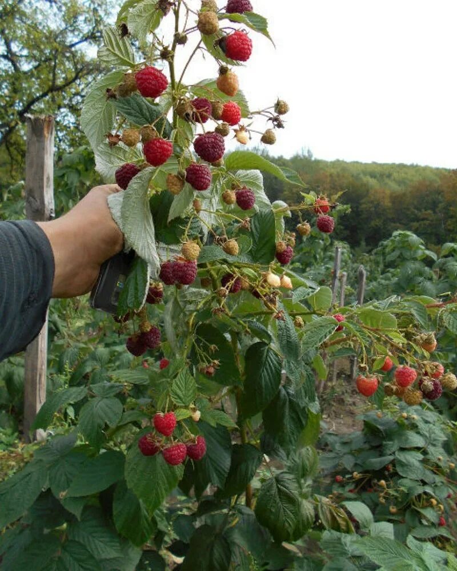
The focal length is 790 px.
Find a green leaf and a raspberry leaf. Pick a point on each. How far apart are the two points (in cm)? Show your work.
Green leaf: at (140, 219), depth ≈ 66.6 cm
Raspberry leaf: at (116, 49), depth ≈ 67.7 cm
Difference in the image plane ≈ 14.8 cm
Depth difference = 67.7 - 66.6 = 1.1 cm
Straight-line distance = sqrt(difference in the image plane^2 + depth difference^2) = sqrt(14.8^2 + 1.1^2) = 14.8 cm
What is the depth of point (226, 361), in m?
0.797
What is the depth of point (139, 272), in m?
0.688
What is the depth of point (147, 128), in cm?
64.7
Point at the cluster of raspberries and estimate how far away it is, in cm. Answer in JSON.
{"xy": [172, 446], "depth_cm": 73.0}
